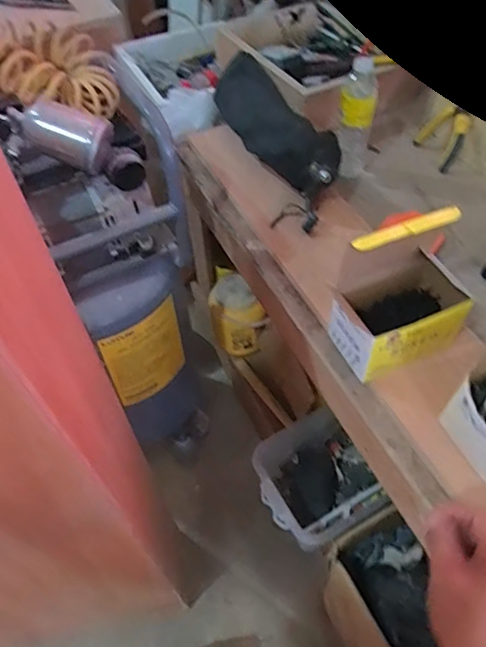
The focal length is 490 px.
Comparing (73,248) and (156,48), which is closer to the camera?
(73,248)

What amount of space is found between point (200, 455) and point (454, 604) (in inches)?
43.81

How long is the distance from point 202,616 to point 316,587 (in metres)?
0.284

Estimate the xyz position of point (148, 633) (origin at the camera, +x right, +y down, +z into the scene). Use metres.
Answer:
(-0.224, 0.733, 1.164)

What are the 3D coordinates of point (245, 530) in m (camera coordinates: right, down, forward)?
(0.008, 0.537, 1.281)

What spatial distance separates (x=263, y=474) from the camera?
102.1 centimetres

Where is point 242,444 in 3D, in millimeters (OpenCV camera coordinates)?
(-1, 344, 1402)

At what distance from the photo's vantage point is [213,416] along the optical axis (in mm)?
1516

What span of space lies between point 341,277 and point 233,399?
97.3cm

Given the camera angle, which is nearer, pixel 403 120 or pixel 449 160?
pixel 449 160

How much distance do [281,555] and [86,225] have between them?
93.2cm

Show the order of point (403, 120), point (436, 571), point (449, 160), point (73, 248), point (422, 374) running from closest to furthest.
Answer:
point (436, 571) → point (422, 374) → point (73, 248) → point (449, 160) → point (403, 120)

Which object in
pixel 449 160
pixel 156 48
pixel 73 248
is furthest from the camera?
pixel 156 48

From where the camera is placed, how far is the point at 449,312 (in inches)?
23.15

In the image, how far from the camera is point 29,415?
391mm

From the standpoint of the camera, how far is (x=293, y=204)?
839 millimetres

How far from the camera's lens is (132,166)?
729 millimetres

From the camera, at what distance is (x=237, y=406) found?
1.511 meters

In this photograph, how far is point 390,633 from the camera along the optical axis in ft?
2.612

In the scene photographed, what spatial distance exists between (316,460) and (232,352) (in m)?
0.380

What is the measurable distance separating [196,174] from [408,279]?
1.605 ft

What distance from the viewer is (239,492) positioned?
1334 millimetres

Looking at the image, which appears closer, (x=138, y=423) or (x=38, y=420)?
(x=38, y=420)
